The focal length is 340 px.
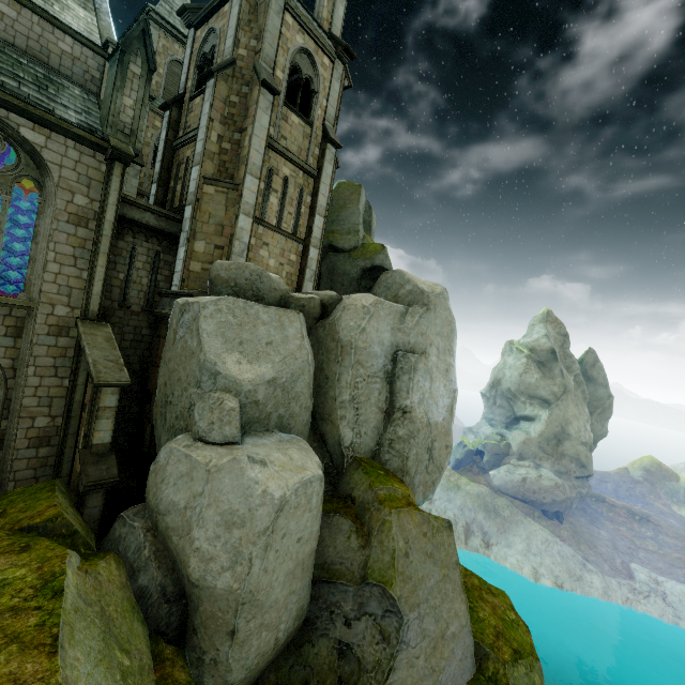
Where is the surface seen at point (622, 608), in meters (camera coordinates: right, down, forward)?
(28.37, 26.96, 34.72)

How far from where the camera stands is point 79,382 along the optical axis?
1220cm

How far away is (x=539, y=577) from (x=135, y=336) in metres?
45.5

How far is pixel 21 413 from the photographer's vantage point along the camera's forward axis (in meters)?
11.6

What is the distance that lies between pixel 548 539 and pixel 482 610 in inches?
1416

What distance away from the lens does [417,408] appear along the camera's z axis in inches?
587

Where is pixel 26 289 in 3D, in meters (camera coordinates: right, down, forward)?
(-10.65, -1.78, 11.53)

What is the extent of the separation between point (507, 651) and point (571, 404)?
49458 millimetres

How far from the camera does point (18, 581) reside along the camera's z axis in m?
5.91

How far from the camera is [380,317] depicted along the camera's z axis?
46.5ft

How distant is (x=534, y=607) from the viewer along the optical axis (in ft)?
111

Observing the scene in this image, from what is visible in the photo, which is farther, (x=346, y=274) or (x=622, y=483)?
(x=622, y=483)

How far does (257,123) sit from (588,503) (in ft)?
204

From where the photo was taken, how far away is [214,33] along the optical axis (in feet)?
52.2

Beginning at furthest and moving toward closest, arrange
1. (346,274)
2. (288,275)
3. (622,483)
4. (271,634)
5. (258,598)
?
(622,483)
(346,274)
(288,275)
(271,634)
(258,598)

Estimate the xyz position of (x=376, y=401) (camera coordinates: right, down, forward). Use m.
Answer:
(1.41, 2.48, 14.28)

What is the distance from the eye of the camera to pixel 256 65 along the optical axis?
14.2 meters

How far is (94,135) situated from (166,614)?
48.6 feet

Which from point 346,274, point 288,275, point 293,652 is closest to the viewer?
point 293,652

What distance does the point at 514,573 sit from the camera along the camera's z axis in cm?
3766

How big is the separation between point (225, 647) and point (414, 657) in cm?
558

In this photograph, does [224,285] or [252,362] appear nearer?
[252,362]

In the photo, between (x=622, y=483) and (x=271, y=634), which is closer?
(x=271, y=634)
